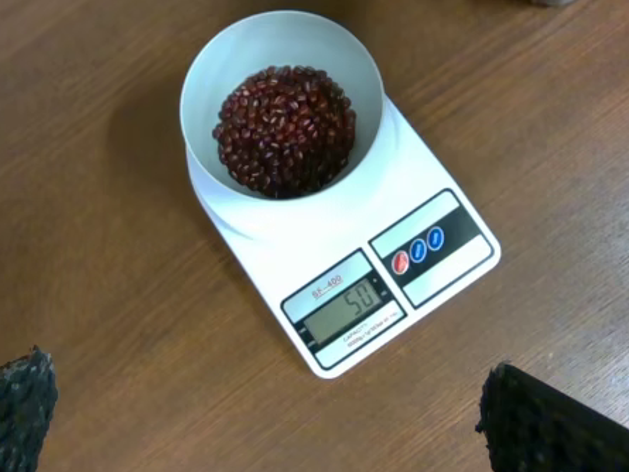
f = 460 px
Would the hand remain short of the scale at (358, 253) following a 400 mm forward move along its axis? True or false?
false
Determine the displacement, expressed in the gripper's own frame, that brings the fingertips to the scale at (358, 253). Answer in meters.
right by 0.056 m; down by 0.083 m; forward by 0.200 m
